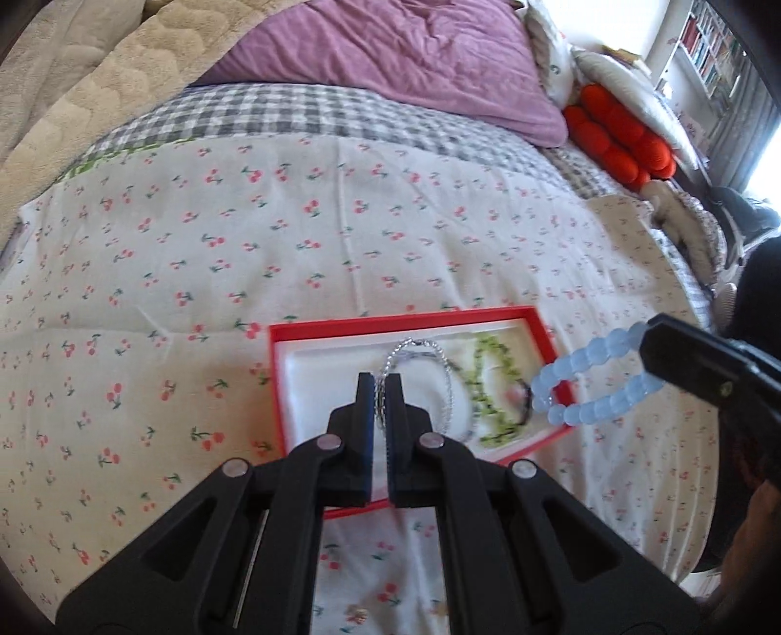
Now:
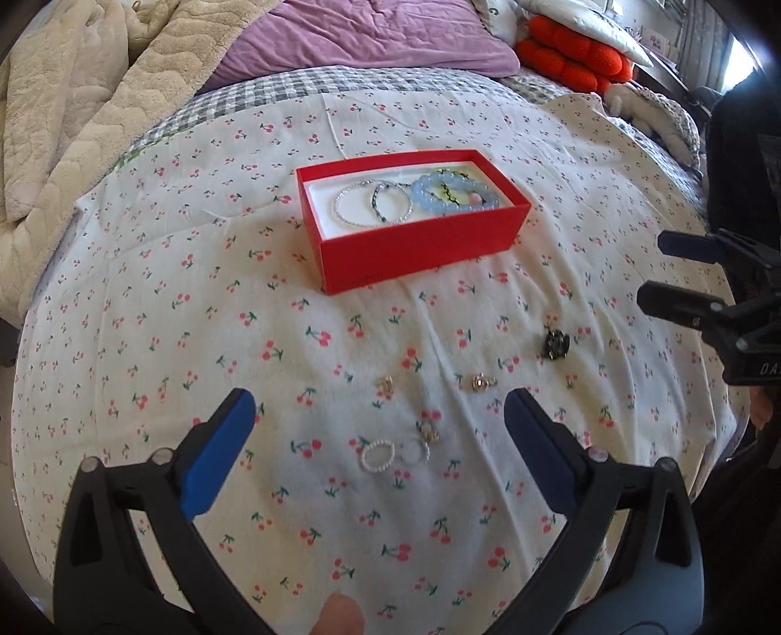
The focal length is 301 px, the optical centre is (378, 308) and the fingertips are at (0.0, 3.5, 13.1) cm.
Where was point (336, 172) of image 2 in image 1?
[333, 332]
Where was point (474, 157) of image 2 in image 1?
[527, 315]
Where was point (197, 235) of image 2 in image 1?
[128, 351]
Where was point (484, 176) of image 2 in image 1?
[532, 344]
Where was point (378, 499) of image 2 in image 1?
out of view
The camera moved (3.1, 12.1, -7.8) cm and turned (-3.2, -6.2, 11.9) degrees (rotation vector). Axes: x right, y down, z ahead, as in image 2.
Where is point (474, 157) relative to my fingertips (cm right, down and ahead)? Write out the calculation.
Match in image 1: (527, 315)
Lens distortion: too large to triangulate
Depth: about 26.3 cm
Right of the camera: about 9.6 cm
Down from the camera: about -15.0 cm
From the fingertips = (right, down, depth) - fingertips = (9.6, -15.0, 26.3) - (0.0, 3.5, 13.1) = (9.6, -18.5, 13.2) cm
Is that point where the fingertips would close? no
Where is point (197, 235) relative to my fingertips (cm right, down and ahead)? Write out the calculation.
Match in image 1: (128, 351)
Lens distortion: too large to triangulate
Depth: about 24.6 cm
Right of the camera: about -17.3 cm
Down from the camera: about -7.0 cm
From the fingertips = (right, down, depth) - fingertips = (-17.3, -7.0, 24.6) - (0.0, 3.5, 13.1) = (-17.3, -10.5, 11.5) cm
Is that point where the fingertips would close? no
